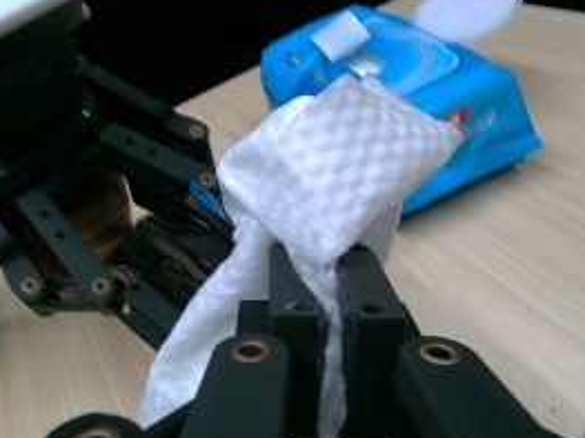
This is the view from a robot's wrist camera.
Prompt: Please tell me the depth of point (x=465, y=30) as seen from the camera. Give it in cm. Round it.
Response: It's roughly 35 centimetres from the lens.

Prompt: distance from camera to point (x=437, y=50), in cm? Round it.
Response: Depth: 35 centimetres.

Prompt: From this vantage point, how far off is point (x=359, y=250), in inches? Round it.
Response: 4 inches, roughly.

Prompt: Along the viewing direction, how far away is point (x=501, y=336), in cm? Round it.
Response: Depth: 24 centimetres.

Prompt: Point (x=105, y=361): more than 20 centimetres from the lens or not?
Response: yes

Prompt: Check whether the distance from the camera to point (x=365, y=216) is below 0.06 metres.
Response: no

